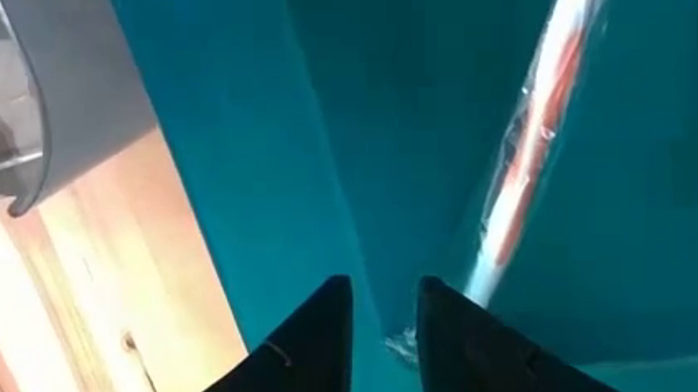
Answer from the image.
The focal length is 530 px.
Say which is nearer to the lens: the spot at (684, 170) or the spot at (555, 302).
The spot at (684, 170)

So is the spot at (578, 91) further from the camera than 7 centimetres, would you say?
Yes

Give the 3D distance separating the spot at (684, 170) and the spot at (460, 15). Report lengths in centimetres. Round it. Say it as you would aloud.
Eight centimetres

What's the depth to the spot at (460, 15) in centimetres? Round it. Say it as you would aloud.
Fifteen centimetres

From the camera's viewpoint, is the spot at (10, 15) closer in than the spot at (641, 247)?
Yes

